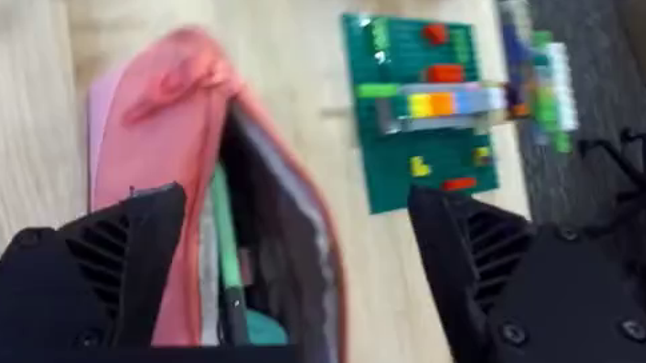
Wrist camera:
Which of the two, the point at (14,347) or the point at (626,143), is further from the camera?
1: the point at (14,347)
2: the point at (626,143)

2

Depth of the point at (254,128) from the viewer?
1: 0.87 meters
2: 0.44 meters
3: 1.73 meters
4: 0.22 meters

4

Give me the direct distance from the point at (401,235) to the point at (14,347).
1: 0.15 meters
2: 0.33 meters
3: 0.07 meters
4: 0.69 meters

2

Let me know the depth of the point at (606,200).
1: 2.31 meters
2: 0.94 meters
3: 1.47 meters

1

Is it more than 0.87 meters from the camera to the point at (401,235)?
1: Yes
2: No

2

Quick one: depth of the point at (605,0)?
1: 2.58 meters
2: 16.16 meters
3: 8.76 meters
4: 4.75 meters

1

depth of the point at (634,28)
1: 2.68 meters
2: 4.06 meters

1

